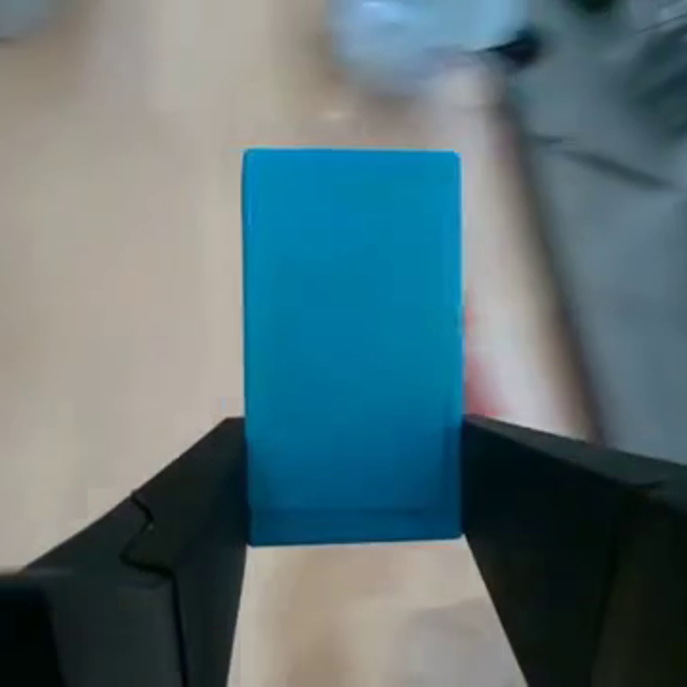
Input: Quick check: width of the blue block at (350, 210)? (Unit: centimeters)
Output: 3.4 cm
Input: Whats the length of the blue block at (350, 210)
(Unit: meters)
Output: 0.062 m
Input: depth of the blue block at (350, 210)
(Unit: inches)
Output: 3.8 in
